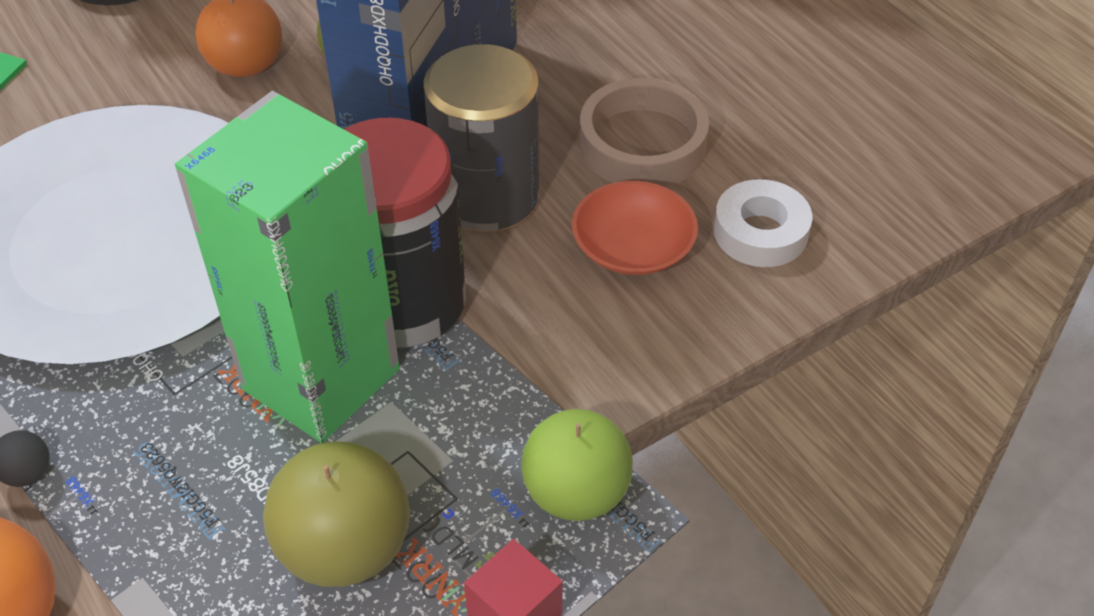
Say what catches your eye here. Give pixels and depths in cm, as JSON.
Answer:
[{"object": "bowl", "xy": [634, 227], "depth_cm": 90.6}, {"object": "can", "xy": [488, 131], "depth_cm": 83.4}]

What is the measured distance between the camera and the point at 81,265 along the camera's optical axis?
2.890 feet

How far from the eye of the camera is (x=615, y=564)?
0.740 m

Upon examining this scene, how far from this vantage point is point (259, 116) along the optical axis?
0.693 m

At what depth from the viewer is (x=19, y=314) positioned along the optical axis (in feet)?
2.775

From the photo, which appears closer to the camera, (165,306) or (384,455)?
(384,455)

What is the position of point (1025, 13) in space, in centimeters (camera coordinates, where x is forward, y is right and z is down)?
(95.6, 34.8, -21.4)

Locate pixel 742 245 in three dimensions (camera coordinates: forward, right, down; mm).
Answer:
(878, 131, -42)

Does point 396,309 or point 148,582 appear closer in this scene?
point 148,582

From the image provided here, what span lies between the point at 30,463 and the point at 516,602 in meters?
0.296

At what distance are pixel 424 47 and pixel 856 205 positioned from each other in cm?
32.1

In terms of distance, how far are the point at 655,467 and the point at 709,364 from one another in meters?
0.974

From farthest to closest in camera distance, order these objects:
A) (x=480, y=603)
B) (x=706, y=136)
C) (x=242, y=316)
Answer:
(x=706, y=136) > (x=242, y=316) > (x=480, y=603)

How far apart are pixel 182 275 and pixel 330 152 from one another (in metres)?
0.246

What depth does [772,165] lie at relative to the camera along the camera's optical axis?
95.2 cm

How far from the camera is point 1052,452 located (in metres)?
1.805

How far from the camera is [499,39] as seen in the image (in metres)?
0.996

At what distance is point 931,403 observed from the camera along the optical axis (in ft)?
4.161
